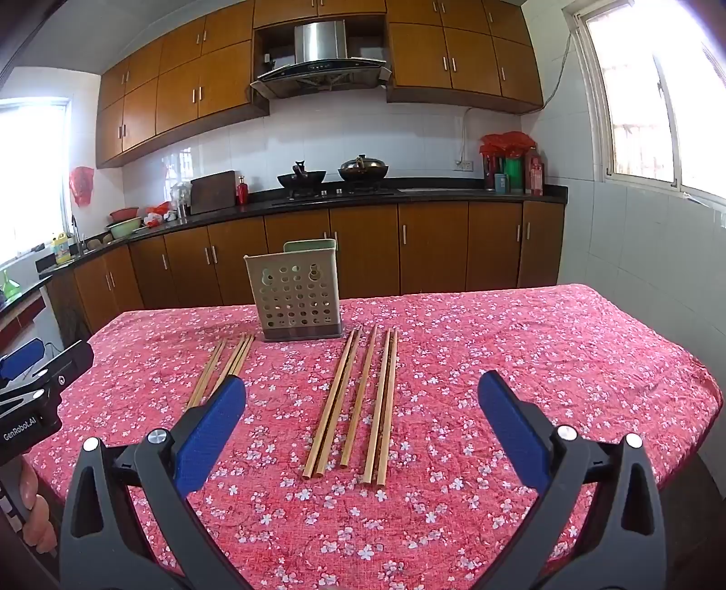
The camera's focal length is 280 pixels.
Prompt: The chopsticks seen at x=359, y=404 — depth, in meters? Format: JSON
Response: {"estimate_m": 0.295}

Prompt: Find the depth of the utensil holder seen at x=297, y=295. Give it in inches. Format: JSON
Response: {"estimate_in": 16.2}

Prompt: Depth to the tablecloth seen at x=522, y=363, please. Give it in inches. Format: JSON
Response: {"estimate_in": 13.1}

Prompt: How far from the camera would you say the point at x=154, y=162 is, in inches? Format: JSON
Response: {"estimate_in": 71.8}

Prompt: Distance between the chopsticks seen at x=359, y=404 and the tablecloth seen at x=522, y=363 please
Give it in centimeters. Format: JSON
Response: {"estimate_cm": 22.8}

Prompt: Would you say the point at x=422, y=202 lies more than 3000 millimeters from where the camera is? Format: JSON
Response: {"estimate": false}

